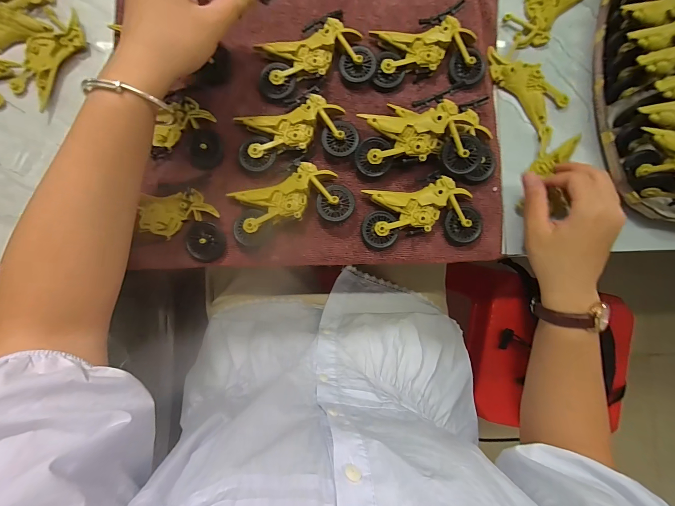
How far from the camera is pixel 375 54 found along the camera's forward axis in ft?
1.03

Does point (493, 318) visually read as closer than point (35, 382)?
No

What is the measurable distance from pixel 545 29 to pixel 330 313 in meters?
0.41

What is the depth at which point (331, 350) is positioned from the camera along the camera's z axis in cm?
40.0

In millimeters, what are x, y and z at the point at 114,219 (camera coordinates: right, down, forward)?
(-166, -25, 228)

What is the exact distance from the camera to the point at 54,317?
0.20m

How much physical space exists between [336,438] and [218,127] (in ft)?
0.98

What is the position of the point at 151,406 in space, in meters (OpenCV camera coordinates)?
(-0.131, 0.108, 0.215)

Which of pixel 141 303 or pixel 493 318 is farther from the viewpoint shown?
pixel 493 318

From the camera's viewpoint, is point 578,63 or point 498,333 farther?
point 498,333

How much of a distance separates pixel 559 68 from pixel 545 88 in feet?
0.12

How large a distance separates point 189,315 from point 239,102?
0.49m

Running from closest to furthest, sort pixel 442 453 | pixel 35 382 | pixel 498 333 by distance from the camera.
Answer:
pixel 35 382
pixel 442 453
pixel 498 333

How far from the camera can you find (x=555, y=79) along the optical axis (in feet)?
1.10

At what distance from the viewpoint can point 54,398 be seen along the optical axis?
0.17 metres

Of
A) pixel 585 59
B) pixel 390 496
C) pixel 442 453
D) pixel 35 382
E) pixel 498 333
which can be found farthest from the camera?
pixel 498 333

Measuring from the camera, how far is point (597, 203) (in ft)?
0.85

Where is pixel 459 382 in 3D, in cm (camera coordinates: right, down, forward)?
(18.0, 19.1, 45.5)

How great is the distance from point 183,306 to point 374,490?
0.55m

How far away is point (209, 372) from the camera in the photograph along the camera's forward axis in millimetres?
434

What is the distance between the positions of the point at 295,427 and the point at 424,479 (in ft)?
0.34

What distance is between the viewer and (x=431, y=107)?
0.941 feet

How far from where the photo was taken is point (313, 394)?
32.7cm
